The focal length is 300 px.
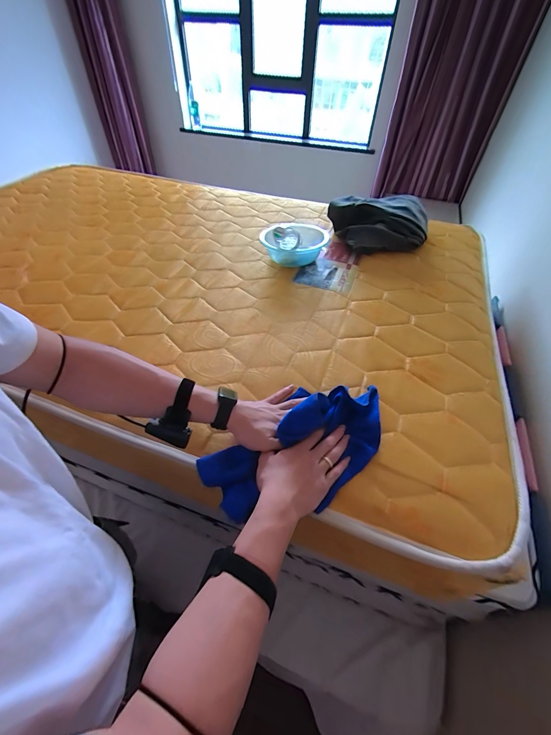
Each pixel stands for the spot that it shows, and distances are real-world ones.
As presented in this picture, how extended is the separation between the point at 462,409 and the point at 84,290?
93.9 cm

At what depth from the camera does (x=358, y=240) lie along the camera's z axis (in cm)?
92.1

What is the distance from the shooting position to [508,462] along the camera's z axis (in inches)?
19.13

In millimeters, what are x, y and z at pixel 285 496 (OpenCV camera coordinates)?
(13, 176, 414)

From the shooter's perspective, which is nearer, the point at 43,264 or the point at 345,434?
the point at 345,434

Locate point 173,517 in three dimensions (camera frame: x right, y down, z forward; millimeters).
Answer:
(-339, 497, 1009)

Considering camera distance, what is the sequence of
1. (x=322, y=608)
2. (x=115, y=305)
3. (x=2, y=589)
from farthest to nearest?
(x=322, y=608)
(x=115, y=305)
(x=2, y=589)

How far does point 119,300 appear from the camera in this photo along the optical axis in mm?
798

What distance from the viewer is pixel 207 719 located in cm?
24.3

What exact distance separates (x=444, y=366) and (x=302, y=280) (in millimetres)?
440

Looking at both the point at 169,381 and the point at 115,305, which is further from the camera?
the point at 115,305

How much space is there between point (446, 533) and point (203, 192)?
1462 millimetres

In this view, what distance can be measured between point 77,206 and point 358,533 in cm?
150.0

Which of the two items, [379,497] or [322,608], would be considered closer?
[379,497]

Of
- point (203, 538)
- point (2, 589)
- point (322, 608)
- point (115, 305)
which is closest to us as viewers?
point (2, 589)

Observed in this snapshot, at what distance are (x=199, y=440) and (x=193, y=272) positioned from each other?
56.3 centimetres

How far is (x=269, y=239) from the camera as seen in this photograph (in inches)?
36.87

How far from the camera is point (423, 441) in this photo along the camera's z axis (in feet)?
1.679

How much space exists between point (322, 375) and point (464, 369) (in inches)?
11.38

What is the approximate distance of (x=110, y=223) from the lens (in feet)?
3.693

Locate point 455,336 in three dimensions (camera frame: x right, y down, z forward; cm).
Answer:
(39.8, -6.9, 67.2)

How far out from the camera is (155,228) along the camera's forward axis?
1.086m

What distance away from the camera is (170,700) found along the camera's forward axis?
249mm
